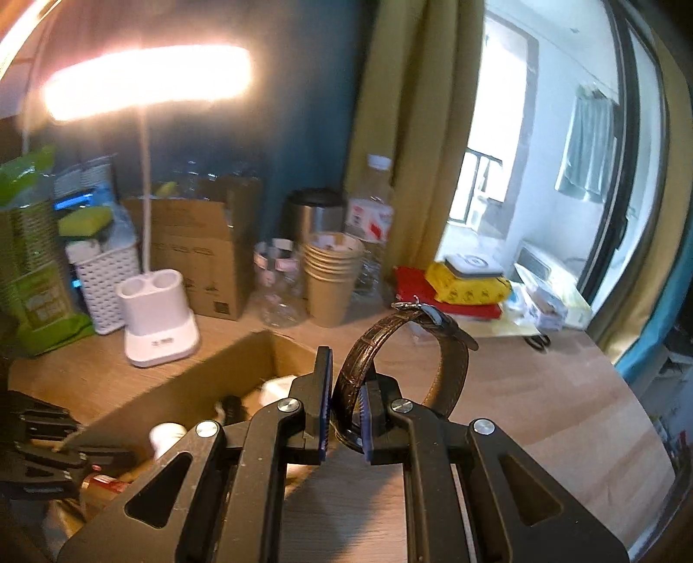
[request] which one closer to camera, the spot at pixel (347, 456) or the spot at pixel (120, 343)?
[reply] The spot at pixel (347, 456)
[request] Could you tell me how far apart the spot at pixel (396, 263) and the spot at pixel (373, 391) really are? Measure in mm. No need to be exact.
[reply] 390 millimeters
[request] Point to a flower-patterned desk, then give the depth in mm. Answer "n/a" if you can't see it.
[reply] n/a
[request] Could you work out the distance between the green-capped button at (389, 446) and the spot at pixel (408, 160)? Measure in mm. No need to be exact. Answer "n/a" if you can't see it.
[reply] n/a
